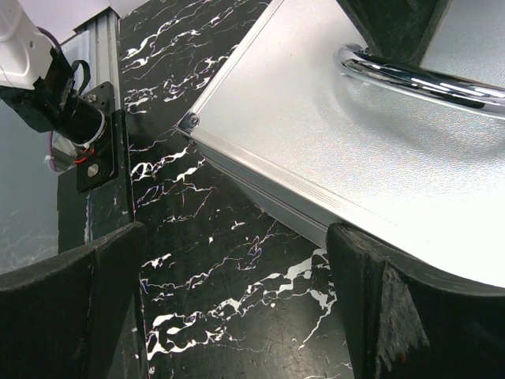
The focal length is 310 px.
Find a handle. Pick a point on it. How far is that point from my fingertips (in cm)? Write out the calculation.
Where the fingertips would meet: at (236, 227), depth: about 14.9 cm
Handle: at (463, 94), depth: about 12.8 cm
Forward = object depth - fingertip depth = 12.8 - 14.9 = -2.1 cm
Right of the fingertips: about 9.6 cm
Down from the fingertips: about -5.8 cm
Straight-line distance = sqrt(forward^2 + right^2 + down^2) = sqrt((-2.1)^2 + 9.6^2 + (-5.8)^2) = 11.4 cm
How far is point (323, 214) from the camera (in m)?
0.153
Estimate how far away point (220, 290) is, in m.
0.316
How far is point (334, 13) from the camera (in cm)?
18.6
